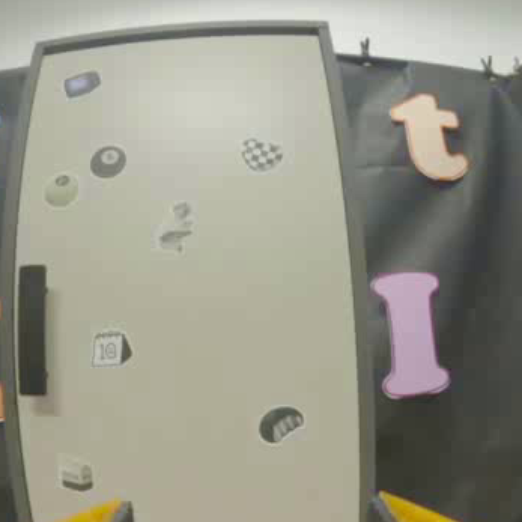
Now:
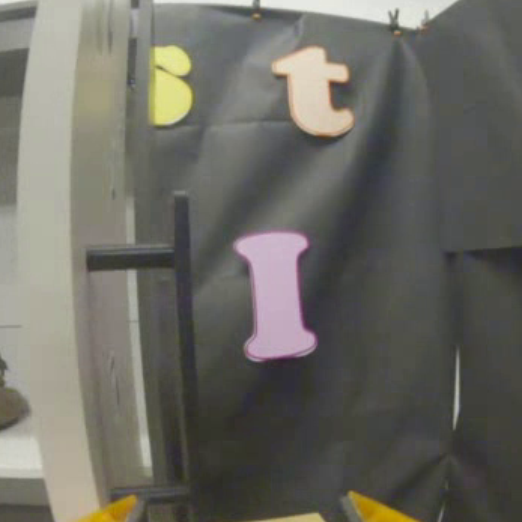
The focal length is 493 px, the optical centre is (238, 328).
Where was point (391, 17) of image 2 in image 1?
[485, 64]
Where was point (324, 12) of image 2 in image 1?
[427, 61]
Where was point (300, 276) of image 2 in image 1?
[432, 314]
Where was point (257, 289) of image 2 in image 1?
[394, 328]
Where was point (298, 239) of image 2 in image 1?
[429, 279]
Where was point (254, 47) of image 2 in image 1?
[370, 95]
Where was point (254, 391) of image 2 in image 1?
[396, 431]
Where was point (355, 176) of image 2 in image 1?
[474, 219]
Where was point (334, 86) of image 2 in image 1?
[447, 132]
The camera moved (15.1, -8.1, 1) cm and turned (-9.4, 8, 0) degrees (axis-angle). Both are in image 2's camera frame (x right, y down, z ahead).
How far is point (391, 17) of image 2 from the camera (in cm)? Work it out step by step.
Same point in image 1: (485, 64)
Lens distortion: too large to triangulate
Depth ≈ 102.8 cm
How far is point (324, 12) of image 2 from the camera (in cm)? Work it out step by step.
Same point in image 1: (427, 61)
Lens distortion: too large to triangulate
Depth ≈ 102.6 cm
